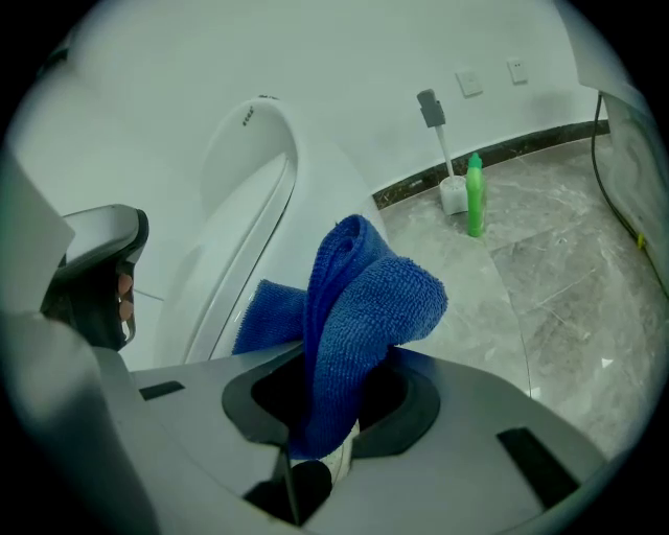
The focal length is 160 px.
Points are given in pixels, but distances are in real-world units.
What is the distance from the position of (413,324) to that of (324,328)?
0.046 metres

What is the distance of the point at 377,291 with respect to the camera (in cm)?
7.6

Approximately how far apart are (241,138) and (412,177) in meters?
0.618

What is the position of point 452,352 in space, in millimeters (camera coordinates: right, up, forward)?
(271, -201, 288)

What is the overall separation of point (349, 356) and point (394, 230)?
1.939ft

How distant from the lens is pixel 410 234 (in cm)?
53.3

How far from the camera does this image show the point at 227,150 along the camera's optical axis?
0.936ft

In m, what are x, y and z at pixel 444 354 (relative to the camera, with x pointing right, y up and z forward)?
(0.255, -0.208, 0.295)

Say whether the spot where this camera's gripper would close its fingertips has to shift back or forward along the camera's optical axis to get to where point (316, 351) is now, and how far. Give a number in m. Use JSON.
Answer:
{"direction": "back", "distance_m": 0.026}

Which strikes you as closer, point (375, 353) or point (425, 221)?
point (375, 353)

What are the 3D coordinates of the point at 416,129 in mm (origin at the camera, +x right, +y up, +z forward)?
(294, 496, 425)

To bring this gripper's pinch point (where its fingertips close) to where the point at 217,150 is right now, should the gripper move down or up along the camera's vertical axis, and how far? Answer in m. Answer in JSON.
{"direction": "up", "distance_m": 0.341}

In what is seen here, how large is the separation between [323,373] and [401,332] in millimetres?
45

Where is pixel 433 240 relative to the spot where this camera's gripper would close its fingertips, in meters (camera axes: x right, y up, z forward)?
(0.330, 0.136, 0.361)

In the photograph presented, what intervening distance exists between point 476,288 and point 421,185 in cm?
48.6

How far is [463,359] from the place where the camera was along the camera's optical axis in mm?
264

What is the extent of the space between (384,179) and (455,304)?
545mm

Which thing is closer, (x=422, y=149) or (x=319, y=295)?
(x=319, y=295)

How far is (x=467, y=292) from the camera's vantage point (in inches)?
13.20

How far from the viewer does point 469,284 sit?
1.115 ft

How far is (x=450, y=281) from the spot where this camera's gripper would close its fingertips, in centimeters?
42.1

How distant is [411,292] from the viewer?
0.242 feet

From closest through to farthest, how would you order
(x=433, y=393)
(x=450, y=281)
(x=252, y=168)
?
(x=433, y=393)
(x=252, y=168)
(x=450, y=281)

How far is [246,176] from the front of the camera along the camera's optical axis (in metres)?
0.319

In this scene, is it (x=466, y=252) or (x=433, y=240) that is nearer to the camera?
(x=466, y=252)

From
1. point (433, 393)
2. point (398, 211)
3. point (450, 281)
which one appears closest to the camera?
point (433, 393)

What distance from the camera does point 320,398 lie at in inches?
2.84
